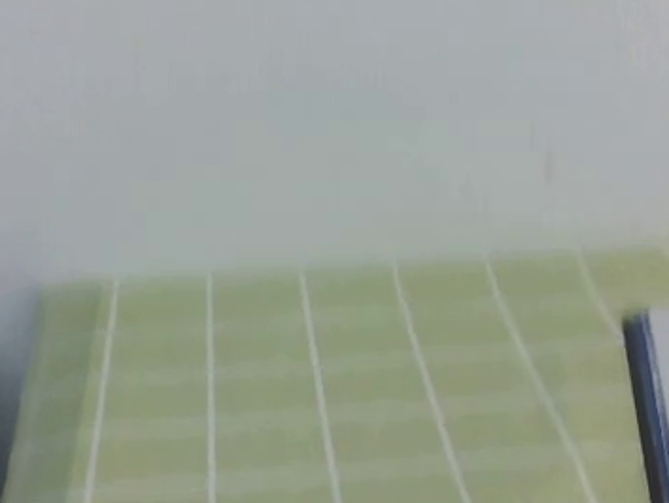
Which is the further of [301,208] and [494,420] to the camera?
[301,208]

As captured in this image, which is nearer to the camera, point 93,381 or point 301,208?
point 93,381

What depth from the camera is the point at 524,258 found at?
2.165ft

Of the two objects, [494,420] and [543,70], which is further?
[543,70]

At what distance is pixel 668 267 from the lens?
0.647m

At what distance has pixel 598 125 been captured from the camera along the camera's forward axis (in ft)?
2.075

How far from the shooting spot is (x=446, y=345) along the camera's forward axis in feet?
1.884

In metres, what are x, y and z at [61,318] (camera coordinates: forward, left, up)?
(0.608, 0.146, -0.036)

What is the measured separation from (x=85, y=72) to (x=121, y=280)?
0.122 metres

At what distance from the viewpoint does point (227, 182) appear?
2.047 feet

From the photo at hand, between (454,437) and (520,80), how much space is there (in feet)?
0.694

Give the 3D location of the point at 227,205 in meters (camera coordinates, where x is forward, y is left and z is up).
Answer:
(0.630, 0.059, 0.026)

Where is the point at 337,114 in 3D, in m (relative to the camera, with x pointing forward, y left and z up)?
(0.612, -0.001, 0.073)

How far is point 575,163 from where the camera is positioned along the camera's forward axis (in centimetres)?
64.1

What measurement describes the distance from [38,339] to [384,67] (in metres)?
0.229

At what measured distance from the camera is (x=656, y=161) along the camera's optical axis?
0.646 meters

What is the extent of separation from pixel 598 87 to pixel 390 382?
204 mm

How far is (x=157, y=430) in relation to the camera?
513mm

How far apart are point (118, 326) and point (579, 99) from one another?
0.902 ft

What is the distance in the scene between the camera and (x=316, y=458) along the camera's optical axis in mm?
489

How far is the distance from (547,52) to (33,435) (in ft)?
1.068
